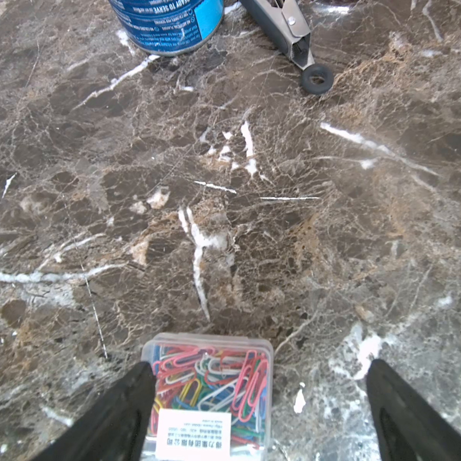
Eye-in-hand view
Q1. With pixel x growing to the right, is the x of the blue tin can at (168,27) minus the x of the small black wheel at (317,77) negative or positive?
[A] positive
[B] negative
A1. [B] negative

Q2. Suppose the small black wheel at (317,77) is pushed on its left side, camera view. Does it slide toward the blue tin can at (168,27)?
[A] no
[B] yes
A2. [A] no

